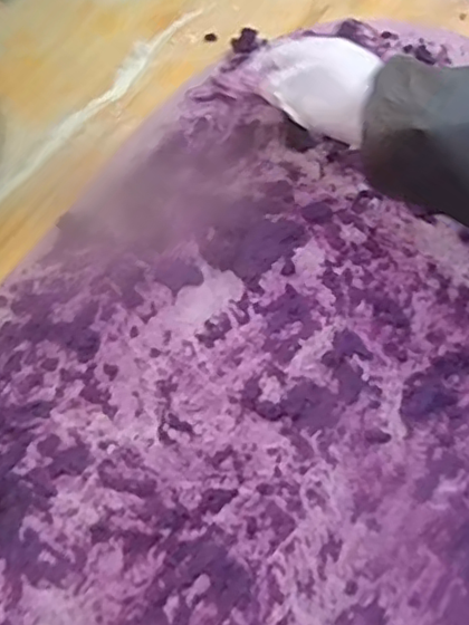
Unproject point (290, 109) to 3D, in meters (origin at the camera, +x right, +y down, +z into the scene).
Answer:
(0.040, -0.144, 0.467)

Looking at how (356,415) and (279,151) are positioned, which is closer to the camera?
(356,415)

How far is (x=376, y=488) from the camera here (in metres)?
0.500

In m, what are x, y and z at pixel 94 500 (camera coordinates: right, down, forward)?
(-0.099, 0.130, 0.484)

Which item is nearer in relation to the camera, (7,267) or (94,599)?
(94,599)

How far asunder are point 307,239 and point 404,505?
20.7cm

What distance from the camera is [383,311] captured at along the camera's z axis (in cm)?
53.8

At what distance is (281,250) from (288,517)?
19.9cm

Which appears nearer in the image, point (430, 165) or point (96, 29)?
point (430, 165)

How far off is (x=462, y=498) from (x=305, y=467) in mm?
107

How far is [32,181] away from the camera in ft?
1.819

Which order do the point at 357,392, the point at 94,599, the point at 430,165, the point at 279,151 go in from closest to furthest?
1. the point at 430,165
2. the point at 94,599
3. the point at 357,392
4. the point at 279,151

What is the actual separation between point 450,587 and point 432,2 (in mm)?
512

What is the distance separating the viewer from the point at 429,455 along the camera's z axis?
0.505 meters

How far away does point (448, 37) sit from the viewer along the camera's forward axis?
620 mm

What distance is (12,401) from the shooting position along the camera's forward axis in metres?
0.496

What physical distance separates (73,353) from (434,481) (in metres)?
0.276

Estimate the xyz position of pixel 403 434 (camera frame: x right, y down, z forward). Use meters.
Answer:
(0.120, 0.085, 0.510)

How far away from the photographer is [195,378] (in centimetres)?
51.5

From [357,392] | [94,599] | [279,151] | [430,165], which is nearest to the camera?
[430,165]

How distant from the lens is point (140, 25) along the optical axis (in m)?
0.622

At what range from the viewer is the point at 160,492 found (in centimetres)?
48.9

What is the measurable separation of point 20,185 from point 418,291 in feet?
1.114
